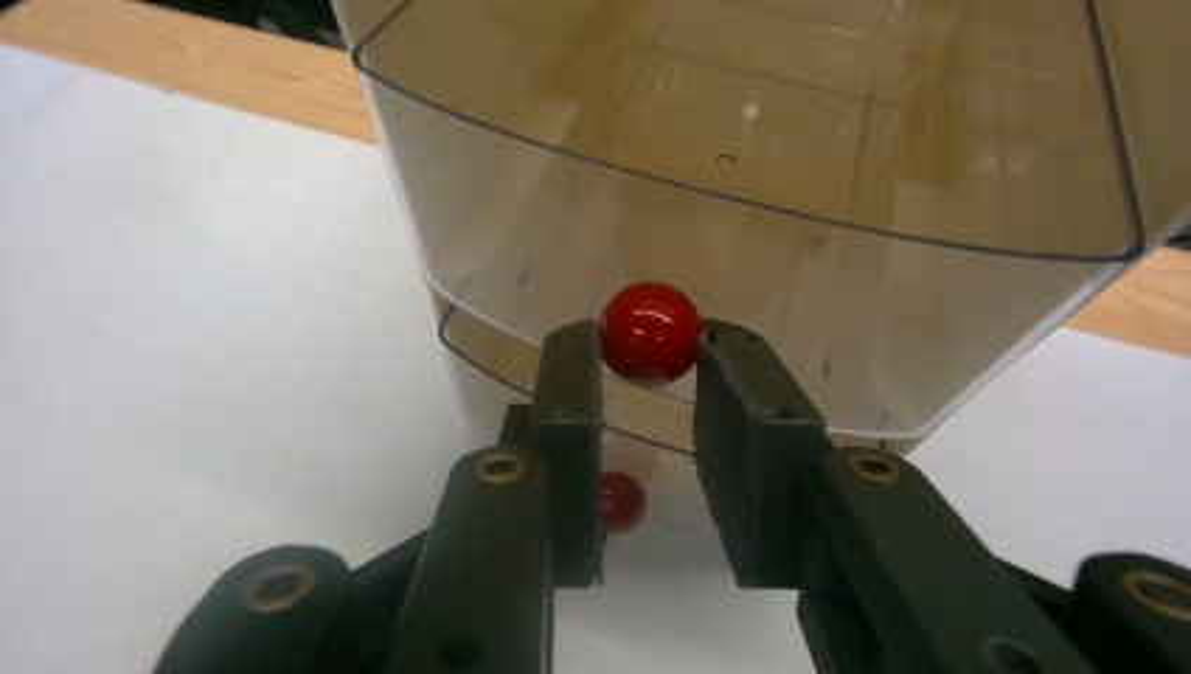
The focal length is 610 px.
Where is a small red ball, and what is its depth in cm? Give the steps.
Location: (622, 492)
Opposite edges: (623, 473), (623, 529)
Size in pixels = 529 - 473 = 56 px
Physical size ≈ 1.6 cm
Distance from the camera = focal length × physical size / size in pixels = 610 × 1.6 / 56 = 17.4 cm
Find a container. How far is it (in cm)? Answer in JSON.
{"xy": [737, 153], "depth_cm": 27.4}
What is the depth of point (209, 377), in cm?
25.0
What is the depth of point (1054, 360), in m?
0.273
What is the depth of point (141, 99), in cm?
34.5
